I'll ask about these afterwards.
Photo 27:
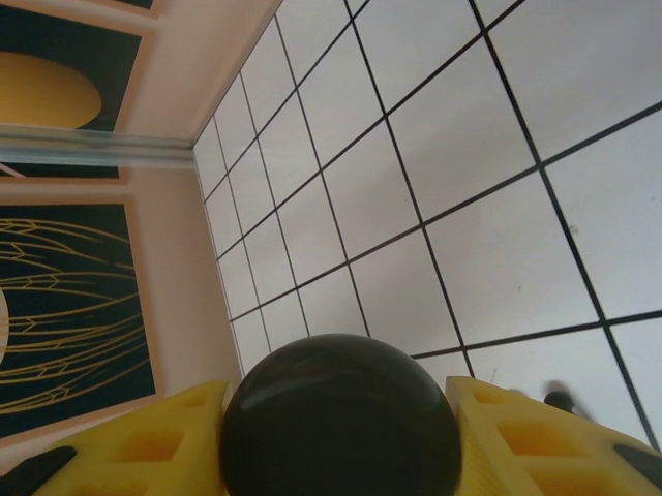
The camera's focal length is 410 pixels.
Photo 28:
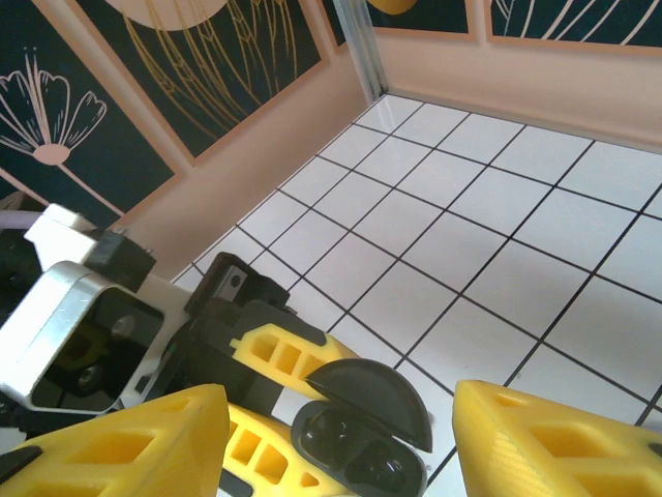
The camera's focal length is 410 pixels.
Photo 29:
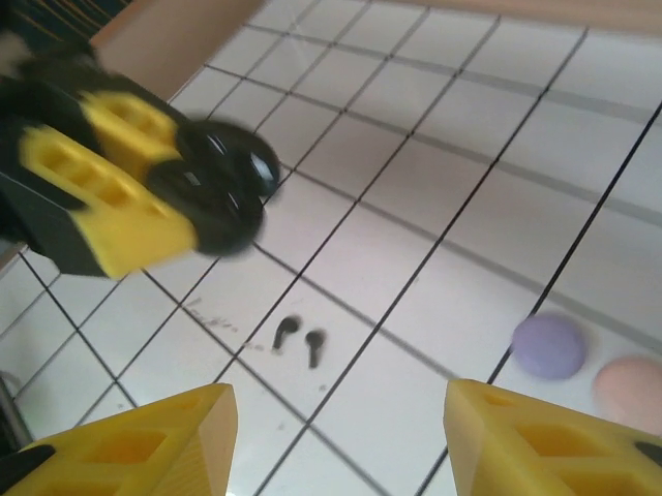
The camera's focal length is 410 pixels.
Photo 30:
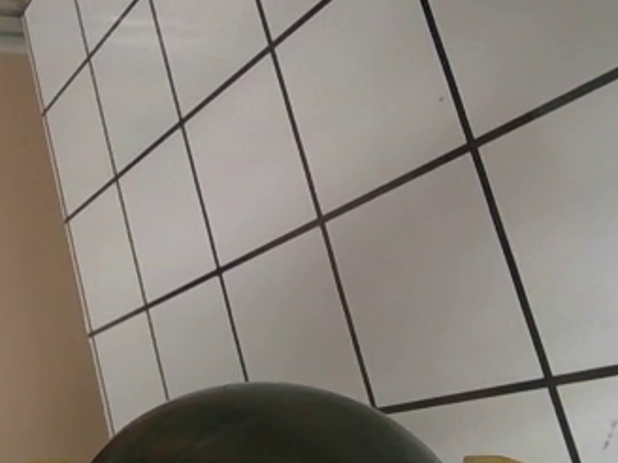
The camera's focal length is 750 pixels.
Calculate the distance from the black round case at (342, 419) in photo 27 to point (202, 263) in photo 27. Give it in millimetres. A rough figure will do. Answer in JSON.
{"answer_mm": 671}
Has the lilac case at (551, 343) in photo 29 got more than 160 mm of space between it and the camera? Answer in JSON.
{"answer": true}
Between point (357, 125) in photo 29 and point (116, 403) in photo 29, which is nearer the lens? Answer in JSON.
{"answer": "point (116, 403) in photo 29"}
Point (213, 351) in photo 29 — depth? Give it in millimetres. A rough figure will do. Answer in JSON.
{"answer_mm": 404}
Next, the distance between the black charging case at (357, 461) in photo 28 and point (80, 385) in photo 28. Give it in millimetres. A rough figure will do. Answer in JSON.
{"answer_mm": 93}
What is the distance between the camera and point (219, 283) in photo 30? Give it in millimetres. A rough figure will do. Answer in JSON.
{"answer_mm": 461}
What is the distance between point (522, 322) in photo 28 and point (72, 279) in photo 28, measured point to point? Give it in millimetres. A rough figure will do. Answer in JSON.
{"answer_mm": 427}
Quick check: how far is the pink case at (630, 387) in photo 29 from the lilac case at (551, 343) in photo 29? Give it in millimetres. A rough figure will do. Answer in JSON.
{"answer_mm": 52}
